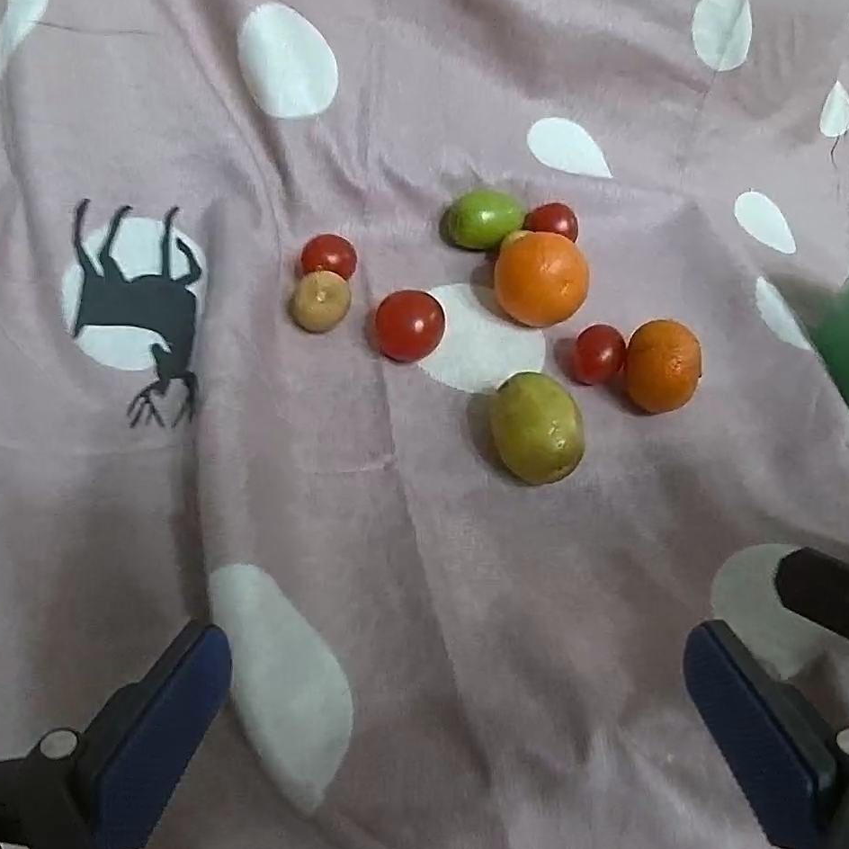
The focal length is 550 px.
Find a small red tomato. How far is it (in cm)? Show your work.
Position in the image: (406, 318)
Edge pixels: (374, 326), (444, 326)
Apparent span = 444 - 374 = 70 px
Actual span ~ 2.9 cm
Distance = focal length * actual span / apparent span = 550 * 2.9 / 70 = 22.8 cm
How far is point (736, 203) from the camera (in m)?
0.39
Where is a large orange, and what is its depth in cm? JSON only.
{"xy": [541, 273], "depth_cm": 23.4}
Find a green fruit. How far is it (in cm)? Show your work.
Position in the image: (536, 424)
Edge pixels: (527, 371), (546, 483)
Apparent span = sqrt((546 - 527)**2 + (483 - 371)**2) = 114 px
Actual span ~ 4.2 cm
Distance = focal length * actual span / apparent span = 550 * 4.2 / 114 = 20.3 cm
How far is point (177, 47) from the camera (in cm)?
18.4
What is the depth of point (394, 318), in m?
0.22
